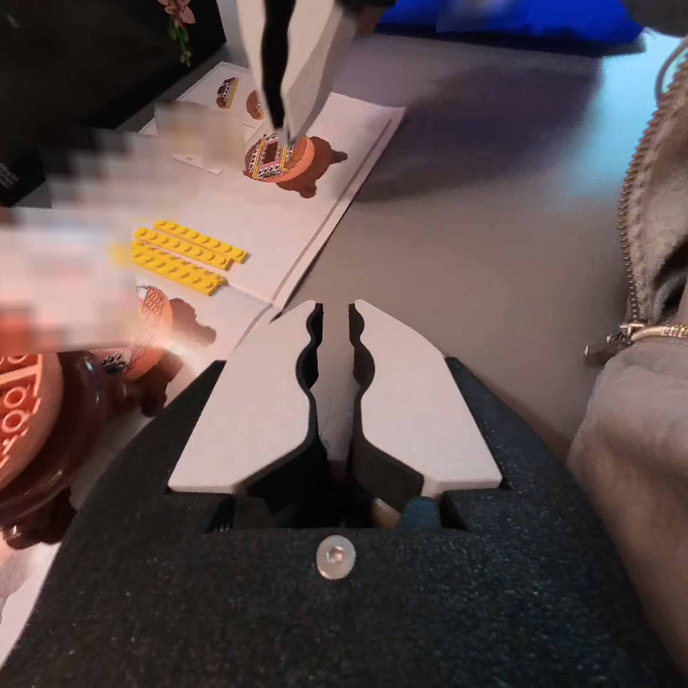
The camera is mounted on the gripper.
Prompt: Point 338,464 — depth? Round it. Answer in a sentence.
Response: Point 338,464 lies at roughly 0.15 m from the camera.

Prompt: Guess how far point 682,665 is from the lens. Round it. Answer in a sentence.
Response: Relative to the camera, point 682,665 sits at a depth of 0.06 m.

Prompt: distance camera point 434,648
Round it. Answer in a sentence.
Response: Point 434,648 lies at roughly 0.04 m from the camera.

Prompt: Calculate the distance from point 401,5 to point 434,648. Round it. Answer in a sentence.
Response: Going straight from point 401,5 to point 434,648 covers 0.41 m.

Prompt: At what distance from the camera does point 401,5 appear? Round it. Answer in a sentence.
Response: The distance between the lens and point 401,5 is 0.27 m.

